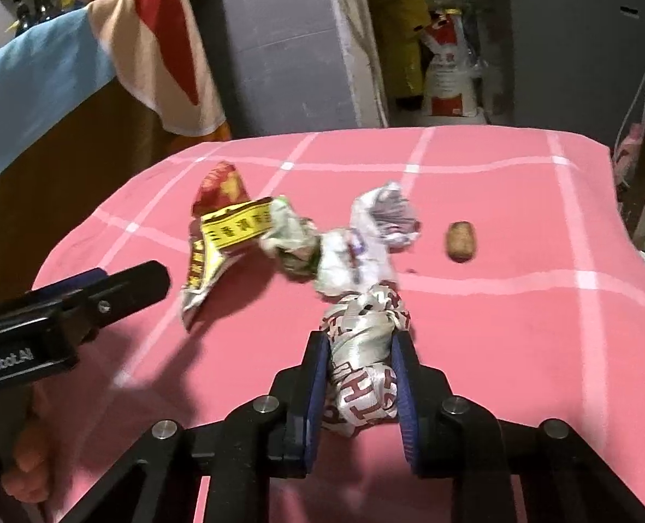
How much farther pixel 95,432 is than pixel 301,486 from the camera: 30 mm.
A string stretched from the red wrapper located at 219,187 to the green-white wrapper located at 293,239 would measure 76 mm.
From the viewpoint of this photo, pixel 155,172 is 321 mm away.
The estimated depth of pixel 199,290 from the camera is 164 mm.
Relative to the camera, the red wrapper located at 219,187 sits at a depth of 206 mm.
In this image, the depth of the green-white wrapper located at 293,239 is roughly 164 mm.
The vector from pixel 551,221 to the grey cabinet located at 566,16 has a length of 901 mm.
